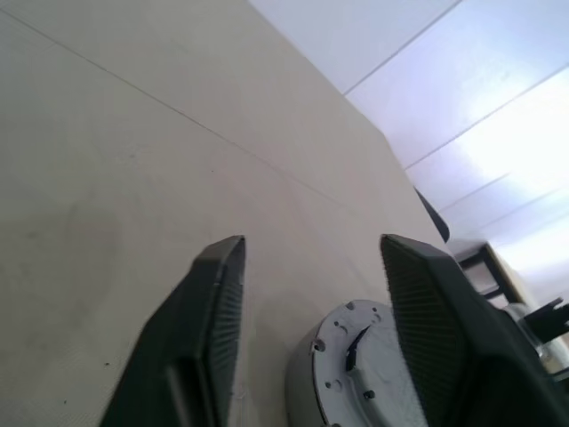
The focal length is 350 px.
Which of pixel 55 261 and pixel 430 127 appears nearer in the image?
pixel 55 261

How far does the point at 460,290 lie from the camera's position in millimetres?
68

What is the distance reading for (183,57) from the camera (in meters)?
0.291

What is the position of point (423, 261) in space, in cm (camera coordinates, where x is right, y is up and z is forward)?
(3.0, -1.1, 7.6)

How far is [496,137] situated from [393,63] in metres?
0.452

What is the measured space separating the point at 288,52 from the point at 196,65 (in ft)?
1.104

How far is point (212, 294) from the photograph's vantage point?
0.222ft

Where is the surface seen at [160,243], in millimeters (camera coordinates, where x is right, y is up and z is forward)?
(-58, -14, 165)

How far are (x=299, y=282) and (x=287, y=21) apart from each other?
1.751ft

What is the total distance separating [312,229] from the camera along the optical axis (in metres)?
0.293

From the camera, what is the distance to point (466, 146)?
977mm

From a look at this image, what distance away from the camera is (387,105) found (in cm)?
80.9

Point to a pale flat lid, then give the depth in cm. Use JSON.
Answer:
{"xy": [364, 366], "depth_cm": 16.4}

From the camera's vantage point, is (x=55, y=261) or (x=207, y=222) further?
(x=207, y=222)

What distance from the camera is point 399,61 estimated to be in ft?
2.381

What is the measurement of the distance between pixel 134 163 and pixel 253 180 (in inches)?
3.97

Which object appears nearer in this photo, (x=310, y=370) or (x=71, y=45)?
(x=310, y=370)

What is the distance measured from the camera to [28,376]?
101 millimetres
